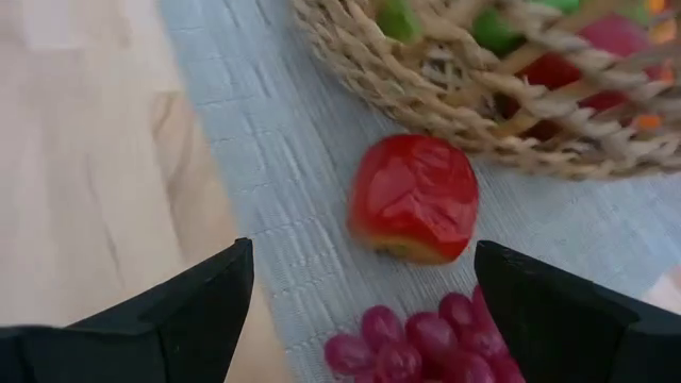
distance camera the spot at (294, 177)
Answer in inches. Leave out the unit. 7.3
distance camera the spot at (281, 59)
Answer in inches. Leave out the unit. 8.5
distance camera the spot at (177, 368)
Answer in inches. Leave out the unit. 2.5
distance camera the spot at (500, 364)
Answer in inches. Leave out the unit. 5.4
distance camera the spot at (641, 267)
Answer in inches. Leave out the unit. 9.4
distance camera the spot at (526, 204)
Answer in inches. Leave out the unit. 9.0
